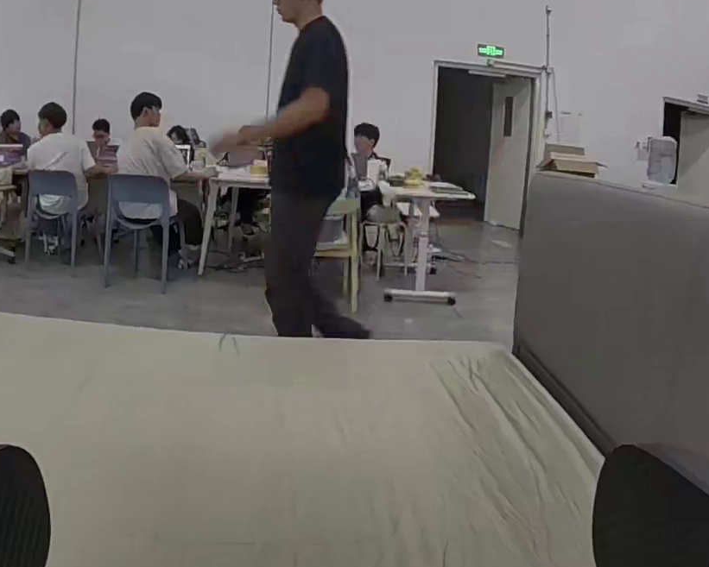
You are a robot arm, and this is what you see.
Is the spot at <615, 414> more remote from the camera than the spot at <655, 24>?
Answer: No
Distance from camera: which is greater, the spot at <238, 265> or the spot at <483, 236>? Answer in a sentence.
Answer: Of the spot at <238, 265> and the spot at <483, 236>, the one sitting further away is the spot at <483, 236>.
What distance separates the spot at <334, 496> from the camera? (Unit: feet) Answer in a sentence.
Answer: Measured from the camera, the spot at <334, 496> is 2.5 ft away.
